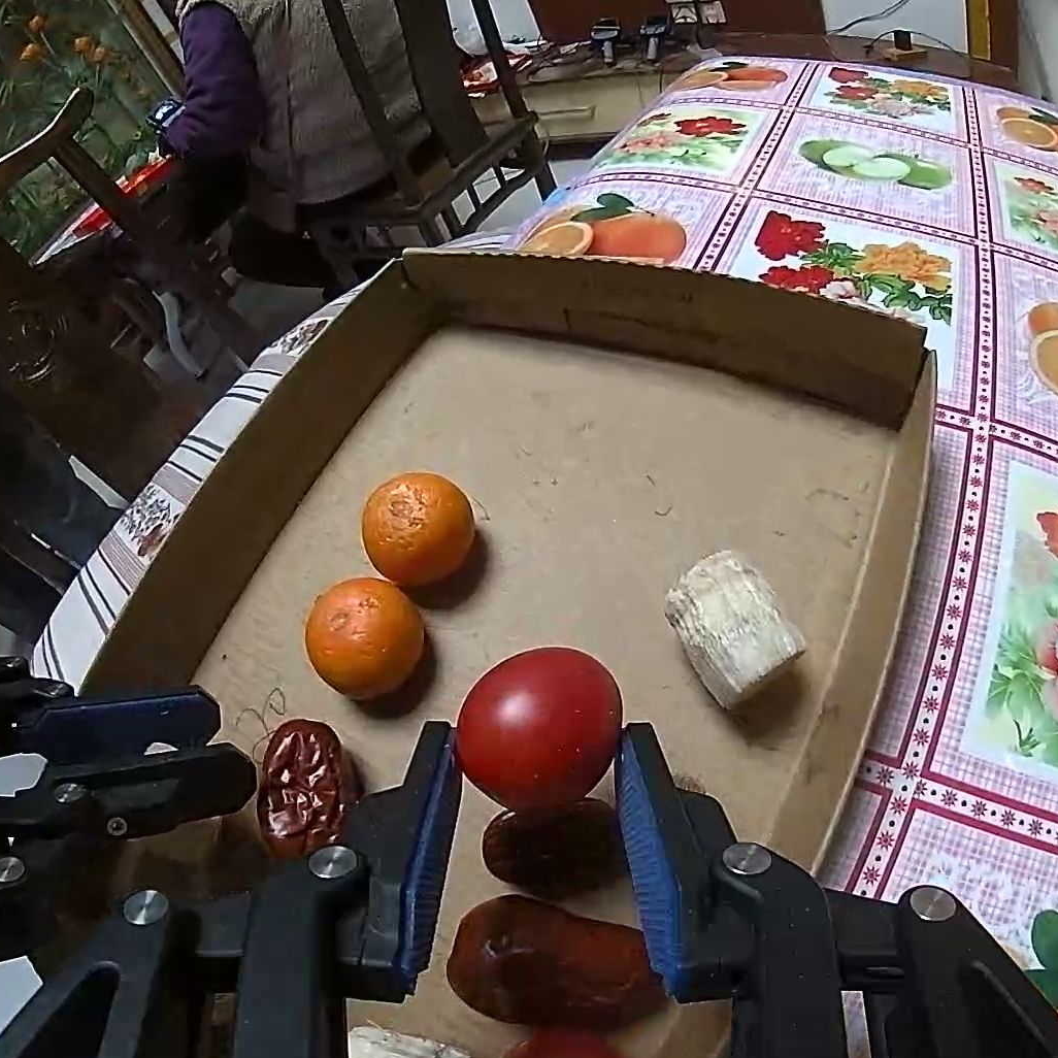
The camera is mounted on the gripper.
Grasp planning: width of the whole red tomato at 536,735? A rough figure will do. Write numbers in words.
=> three centimetres
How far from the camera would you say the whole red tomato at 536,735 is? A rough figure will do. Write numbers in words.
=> eleven centimetres
